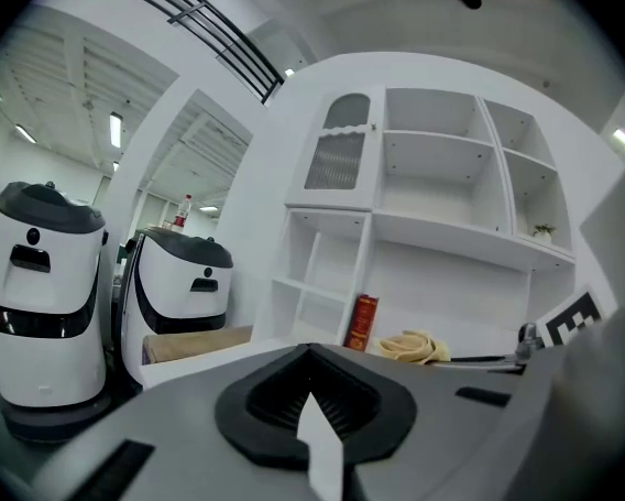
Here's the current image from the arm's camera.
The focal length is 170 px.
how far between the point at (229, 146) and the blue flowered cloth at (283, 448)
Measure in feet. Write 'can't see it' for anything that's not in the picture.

can't see it

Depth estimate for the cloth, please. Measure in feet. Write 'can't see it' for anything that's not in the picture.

0.6

